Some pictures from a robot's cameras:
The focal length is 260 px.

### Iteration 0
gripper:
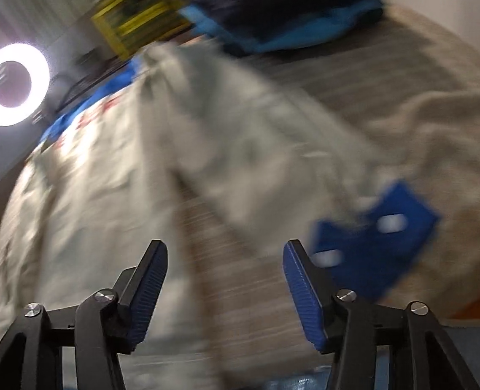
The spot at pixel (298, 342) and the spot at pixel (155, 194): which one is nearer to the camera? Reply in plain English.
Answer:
Of the spot at pixel (298, 342) and the spot at pixel (155, 194), the camera is closer to the spot at pixel (298, 342).
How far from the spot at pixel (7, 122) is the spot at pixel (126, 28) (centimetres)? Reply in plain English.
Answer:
Going straight from the spot at pixel (126, 28) to the spot at pixel (7, 122) covers 60.8 cm.

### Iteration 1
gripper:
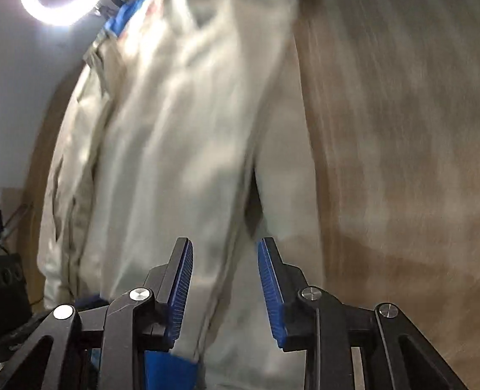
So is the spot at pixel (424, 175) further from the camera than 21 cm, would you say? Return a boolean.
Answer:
False
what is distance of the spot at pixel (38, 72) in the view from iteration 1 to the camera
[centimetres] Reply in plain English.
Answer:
By my estimate, the spot at pixel (38, 72) in the view from iteration 1 is 186.3 cm from the camera.
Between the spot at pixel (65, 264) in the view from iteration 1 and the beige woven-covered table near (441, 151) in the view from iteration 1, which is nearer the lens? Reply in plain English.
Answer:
Of the two, the beige woven-covered table near (441, 151) in the view from iteration 1 and the spot at pixel (65, 264) in the view from iteration 1, the one nearest the camera is the beige woven-covered table near (441, 151) in the view from iteration 1.

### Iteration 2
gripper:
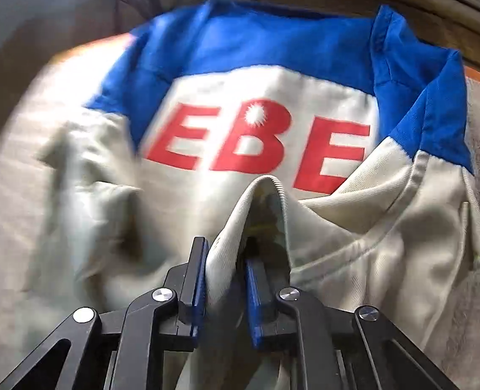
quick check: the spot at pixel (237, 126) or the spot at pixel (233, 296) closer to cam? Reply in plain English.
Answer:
For the spot at pixel (237, 126) versus the spot at pixel (233, 296), closer to the camera is the spot at pixel (233, 296).
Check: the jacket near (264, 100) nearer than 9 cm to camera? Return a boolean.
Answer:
False
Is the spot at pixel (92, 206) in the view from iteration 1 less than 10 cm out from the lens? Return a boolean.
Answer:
False
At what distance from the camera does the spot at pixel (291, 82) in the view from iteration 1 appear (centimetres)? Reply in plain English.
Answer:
The spot at pixel (291, 82) in the view from iteration 1 is at a depth of 14.9 cm.

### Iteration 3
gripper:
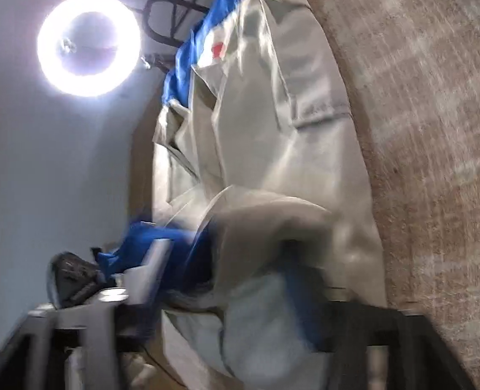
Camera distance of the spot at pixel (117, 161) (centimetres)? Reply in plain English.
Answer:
Relative to the camera, the spot at pixel (117, 161) sits at a depth of 249.2 cm.
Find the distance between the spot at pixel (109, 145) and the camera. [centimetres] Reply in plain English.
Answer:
From the viewpoint of this photo, the spot at pixel (109, 145) is 241.0 cm away.
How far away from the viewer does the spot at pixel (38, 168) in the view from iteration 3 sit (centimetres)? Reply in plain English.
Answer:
The camera sees the spot at pixel (38, 168) in the view from iteration 3 at a depth of 193.7 cm.
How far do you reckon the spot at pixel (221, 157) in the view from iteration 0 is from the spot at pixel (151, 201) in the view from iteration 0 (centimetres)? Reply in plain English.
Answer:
Measured in 3D, the distance from the spot at pixel (221, 157) in the view from iteration 0 to the spot at pixel (151, 201) in the view from iteration 0 is 9.0 cm.
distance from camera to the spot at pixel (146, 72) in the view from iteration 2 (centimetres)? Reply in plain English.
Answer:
The spot at pixel (146, 72) in the view from iteration 2 sits 18.2 cm from the camera.
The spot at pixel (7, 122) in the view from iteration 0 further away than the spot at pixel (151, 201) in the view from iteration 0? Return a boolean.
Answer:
True
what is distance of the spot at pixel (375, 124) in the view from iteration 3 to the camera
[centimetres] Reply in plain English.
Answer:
By my estimate, the spot at pixel (375, 124) in the view from iteration 3 is 13.6 cm from the camera.
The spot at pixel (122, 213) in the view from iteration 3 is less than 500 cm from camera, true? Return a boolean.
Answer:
True
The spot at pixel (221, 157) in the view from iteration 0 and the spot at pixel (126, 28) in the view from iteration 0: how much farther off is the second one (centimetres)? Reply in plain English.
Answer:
Relative to the spot at pixel (221, 157) in the view from iteration 0, the spot at pixel (126, 28) in the view from iteration 0 is further back by 55.8 cm.
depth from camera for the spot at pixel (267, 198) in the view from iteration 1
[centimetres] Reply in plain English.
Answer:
The spot at pixel (267, 198) in the view from iteration 1 lies at roughly 13.7 cm from the camera.
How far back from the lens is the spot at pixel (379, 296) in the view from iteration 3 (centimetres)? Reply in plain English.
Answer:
From where the picture was taken, the spot at pixel (379, 296) in the view from iteration 3 is about 12.0 cm away.
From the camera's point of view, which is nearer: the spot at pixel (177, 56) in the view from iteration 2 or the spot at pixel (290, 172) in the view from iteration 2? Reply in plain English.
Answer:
In the comparison between the spot at pixel (177, 56) in the view from iteration 2 and the spot at pixel (290, 172) in the view from iteration 2, the closer to the camera is the spot at pixel (290, 172) in the view from iteration 2.
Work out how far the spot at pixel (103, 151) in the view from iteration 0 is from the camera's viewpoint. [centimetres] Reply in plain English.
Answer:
From the lens, the spot at pixel (103, 151) in the view from iteration 0 is about 39.4 cm away.
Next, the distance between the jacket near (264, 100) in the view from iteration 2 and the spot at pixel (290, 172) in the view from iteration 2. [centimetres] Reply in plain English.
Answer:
The jacket near (264, 100) in the view from iteration 2 and the spot at pixel (290, 172) in the view from iteration 2 sit about 4.9 cm from each other.
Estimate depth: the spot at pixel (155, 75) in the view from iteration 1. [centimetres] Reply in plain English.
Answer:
The estimated depth of the spot at pixel (155, 75) in the view from iteration 1 from the camera is 24.7 cm.
